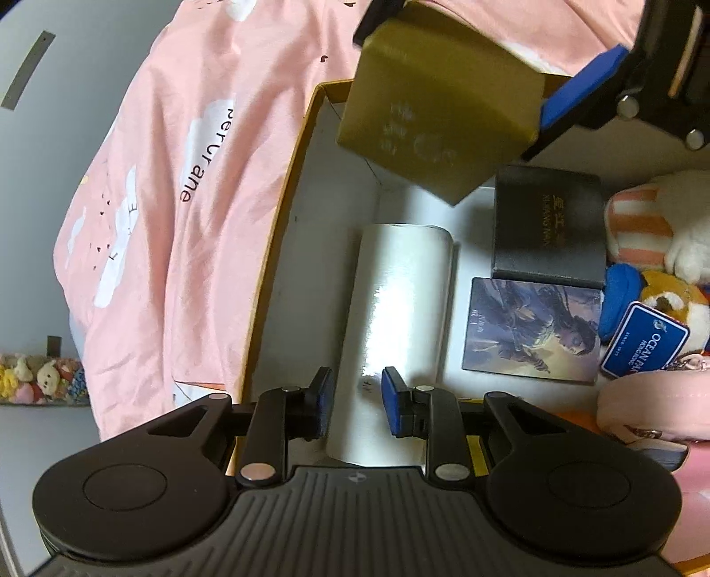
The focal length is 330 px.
- I'm trying to figure out if the pink bedsheet at (177, 177) or point (581, 391) is closer to the camera. Which?
= point (581, 391)
- I'm trying to figure out if the white roll at (399, 328) or the gold box at (437, 111) is closer to the camera. Which?
= gold box
- I'm trying to figure out if point (138, 314) or the black case at (548, 231) is closer to the camera. Which?
= black case at (548, 231)
- I'm trying to figure out if the picture card at (532, 331) or point (350, 231) is closer to the camera. Which?
= picture card at (532, 331)
- I'm trying to figure out if point (450, 72) or point (628, 181) is closer to the camera. Which?
= point (450, 72)
- I'm trying to figure out if point (294, 89) or point (316, 412) is closer to the camera. Which?
= point (316, 412)
- Length of the straight line joining the picture card at (532, 331) and the black case at (548, 231) in mm? Digits only.
= 60
- how far is it point (138, 314) to the pink bedsheet at (177, 177)
(in mm) Digits only.
= 177
